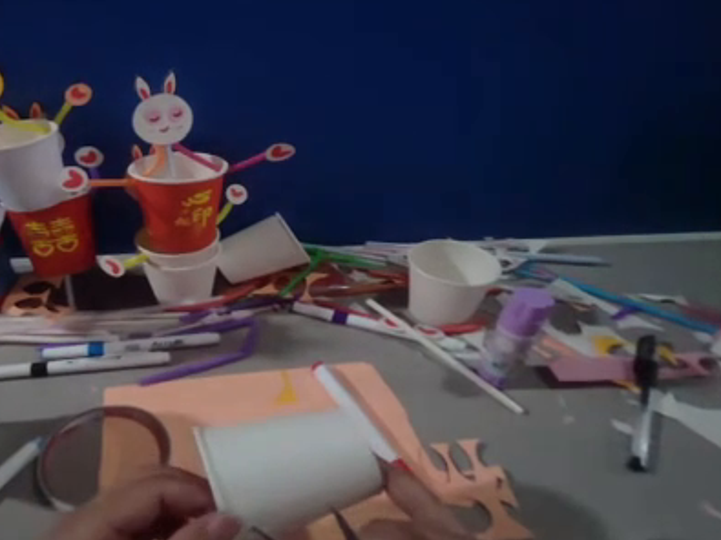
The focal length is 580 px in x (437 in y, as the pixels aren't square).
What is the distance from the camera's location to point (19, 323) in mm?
463

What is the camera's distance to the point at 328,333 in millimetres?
511

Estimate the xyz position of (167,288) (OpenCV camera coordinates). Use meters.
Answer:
(-0.157, 0.023, 0.480)

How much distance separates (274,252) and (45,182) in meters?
0.211

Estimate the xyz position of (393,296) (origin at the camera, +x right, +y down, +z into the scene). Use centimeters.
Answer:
(2.6, 2.9, 57.2)

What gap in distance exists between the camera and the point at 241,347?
1.616 feet

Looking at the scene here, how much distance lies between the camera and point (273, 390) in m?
0.461

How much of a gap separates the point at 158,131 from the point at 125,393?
0.256 meters

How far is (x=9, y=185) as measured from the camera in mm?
376

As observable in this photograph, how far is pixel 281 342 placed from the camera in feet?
1.643

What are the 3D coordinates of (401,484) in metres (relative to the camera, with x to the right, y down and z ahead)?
(0.014, 0.124, 0.318)

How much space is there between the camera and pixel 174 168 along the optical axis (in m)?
0.424

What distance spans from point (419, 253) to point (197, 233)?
18.8 centimetres

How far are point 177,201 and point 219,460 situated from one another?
21.8 cm

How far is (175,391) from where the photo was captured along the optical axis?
1.466 feet

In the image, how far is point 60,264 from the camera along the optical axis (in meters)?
0.465
